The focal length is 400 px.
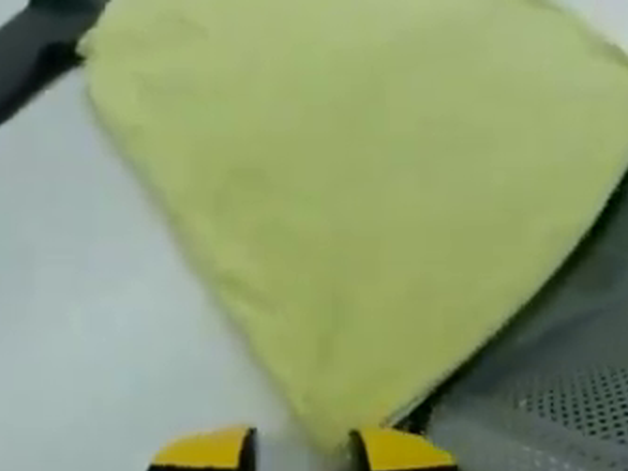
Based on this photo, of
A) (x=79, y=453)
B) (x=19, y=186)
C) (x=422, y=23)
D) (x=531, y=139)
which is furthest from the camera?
(x=422, y=23)

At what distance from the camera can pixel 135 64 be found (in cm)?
19.0

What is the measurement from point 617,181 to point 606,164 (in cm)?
1.2

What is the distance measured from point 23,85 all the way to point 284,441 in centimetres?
24.7

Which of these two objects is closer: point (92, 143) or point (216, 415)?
point (216, 415)

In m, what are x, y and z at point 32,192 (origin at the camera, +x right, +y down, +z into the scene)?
(-0.136, -0.023, 0.157)

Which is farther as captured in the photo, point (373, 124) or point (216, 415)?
point (373, 124)

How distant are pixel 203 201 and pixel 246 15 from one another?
5.11 inches

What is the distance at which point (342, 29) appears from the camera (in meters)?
0.208

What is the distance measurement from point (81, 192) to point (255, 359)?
109mm

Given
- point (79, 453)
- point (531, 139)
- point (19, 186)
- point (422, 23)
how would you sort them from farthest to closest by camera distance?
point (422, 23), point (531, 139), point (19, 186), point (79, 453)

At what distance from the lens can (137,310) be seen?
138 mm

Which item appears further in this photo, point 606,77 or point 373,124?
point 606,77

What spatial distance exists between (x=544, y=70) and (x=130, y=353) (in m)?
0.279

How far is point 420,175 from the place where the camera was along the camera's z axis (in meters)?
0.168

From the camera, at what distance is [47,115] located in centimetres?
17.7

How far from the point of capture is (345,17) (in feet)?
0.701

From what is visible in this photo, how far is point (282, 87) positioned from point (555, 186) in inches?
5.71

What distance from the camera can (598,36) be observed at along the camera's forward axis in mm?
250

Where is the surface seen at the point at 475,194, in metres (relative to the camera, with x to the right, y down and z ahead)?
(0.072, -0.019, 0.166)

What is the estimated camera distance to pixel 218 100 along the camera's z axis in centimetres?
17.9

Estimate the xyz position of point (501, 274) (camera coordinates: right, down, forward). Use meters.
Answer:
(0.078, 0.015, 0.151)

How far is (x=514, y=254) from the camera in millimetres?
156
